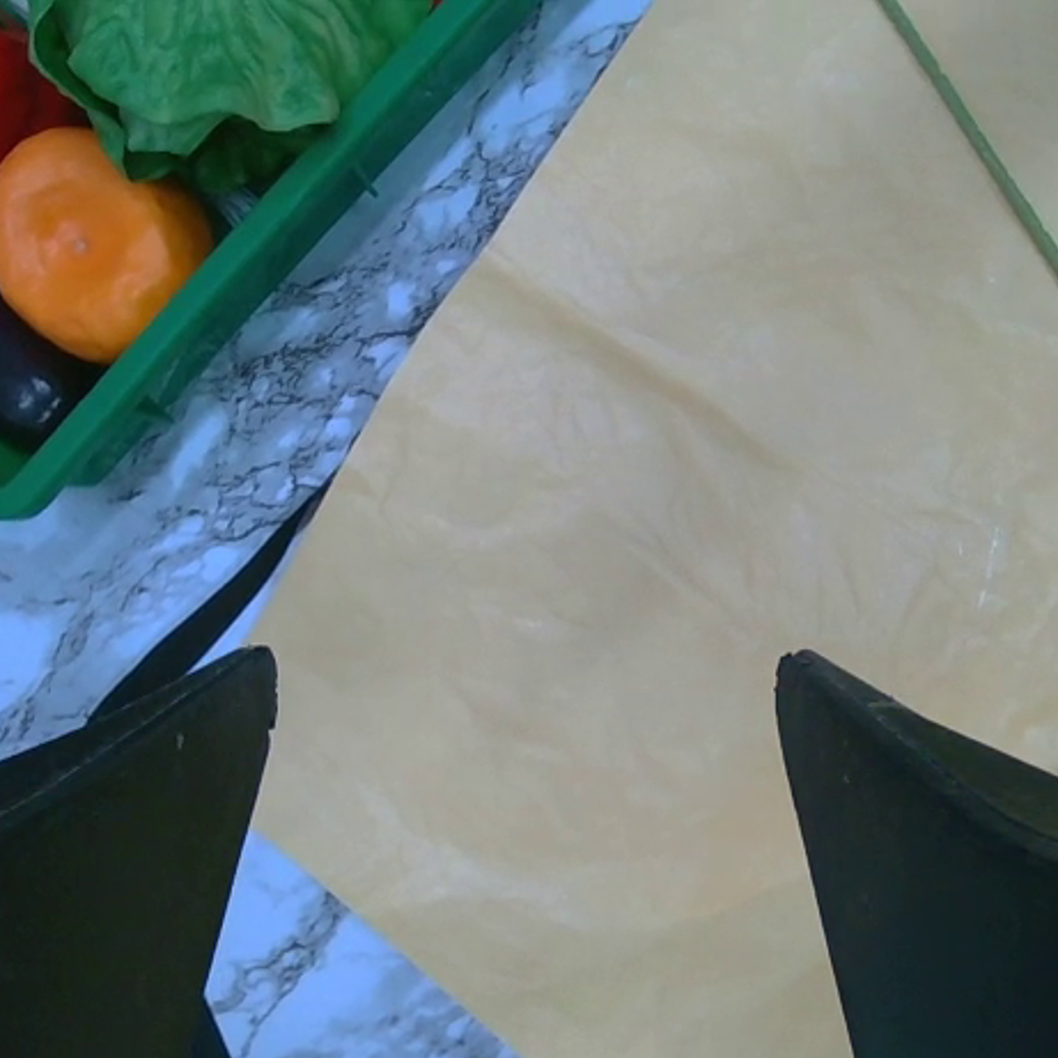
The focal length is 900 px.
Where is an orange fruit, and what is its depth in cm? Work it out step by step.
Location: (90, 249)
Endpoints: (0, 164), (163, 305)
Span in the image = sqrt((163 - 0)^2 + (305 - 164)^2) = 216 px
Actual span: about 7.6 cm
Depth = focal length * actual span / span in the image = 900 * 7.6 / 216 = 31.7 cm
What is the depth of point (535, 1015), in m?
0.353
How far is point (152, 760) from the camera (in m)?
0.105
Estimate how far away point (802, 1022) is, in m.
0.350
